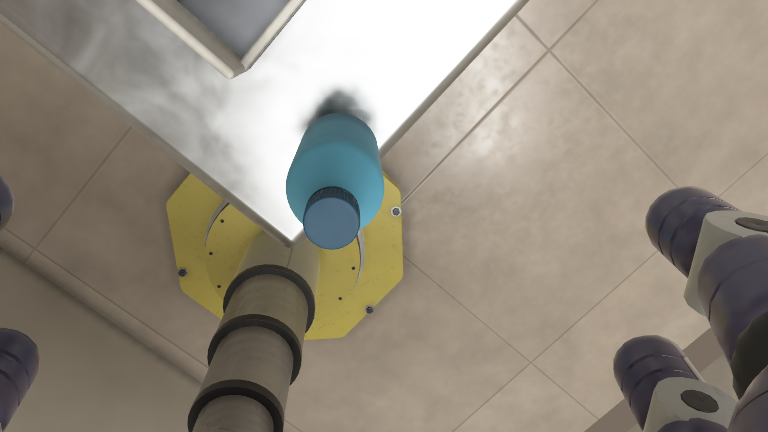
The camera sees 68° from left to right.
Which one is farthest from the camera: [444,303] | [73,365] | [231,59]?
[444,303]

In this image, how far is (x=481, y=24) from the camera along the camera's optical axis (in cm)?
48.6

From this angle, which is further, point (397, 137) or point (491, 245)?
point (491, 245)

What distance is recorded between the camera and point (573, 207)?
1.461 meters

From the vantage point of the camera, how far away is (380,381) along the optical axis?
5.282 feet

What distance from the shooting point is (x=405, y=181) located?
1416 millimetres

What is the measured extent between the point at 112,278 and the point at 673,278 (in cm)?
147.9

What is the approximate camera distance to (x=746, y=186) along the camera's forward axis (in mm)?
1465

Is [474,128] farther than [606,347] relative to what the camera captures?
No

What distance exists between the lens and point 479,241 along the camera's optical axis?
1.480 m

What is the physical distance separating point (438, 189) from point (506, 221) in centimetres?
19.9

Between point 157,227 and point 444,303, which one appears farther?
point 444,303

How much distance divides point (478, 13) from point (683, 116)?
112.2 centimetres

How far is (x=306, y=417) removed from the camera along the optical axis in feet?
5.377

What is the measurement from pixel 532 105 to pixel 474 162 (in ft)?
0.628

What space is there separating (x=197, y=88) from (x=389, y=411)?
1346 mm

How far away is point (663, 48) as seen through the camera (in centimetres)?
133.8

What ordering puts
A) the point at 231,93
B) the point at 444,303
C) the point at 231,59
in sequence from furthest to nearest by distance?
the point at 444,303, the point at 231,93, the point at 231,59

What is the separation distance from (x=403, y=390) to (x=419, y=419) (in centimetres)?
11.3

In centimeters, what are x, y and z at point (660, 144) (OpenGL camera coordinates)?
(68.4, 17.7, -141.6)

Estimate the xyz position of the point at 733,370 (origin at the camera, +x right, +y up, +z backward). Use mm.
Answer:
(72, -32, -118)

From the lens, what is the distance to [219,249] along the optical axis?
1.282 metres

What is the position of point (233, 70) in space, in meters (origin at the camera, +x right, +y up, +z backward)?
(-0.110, 0.106, -0.419)
